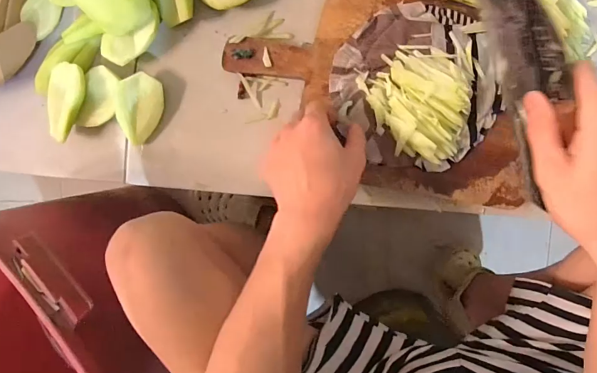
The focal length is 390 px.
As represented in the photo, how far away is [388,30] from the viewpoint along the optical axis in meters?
0.39

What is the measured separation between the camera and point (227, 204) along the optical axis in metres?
0.73

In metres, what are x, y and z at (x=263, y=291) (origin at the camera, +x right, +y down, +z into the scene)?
(-0.031, 0.083, 0.303)

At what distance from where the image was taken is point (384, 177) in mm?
418

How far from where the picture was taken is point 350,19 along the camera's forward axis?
1.315 feet

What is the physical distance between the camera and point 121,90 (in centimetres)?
41.2

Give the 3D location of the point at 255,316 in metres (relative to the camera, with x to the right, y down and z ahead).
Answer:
(-0.038, 0.100, 0.292)

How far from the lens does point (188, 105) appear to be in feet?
1.48

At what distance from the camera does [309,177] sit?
0.33 meters

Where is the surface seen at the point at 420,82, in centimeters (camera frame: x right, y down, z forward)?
(12.4, -11.0, 37.8)

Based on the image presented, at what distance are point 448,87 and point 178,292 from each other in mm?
327

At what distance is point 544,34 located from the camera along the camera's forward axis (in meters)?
0.18

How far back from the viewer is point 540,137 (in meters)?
0.20
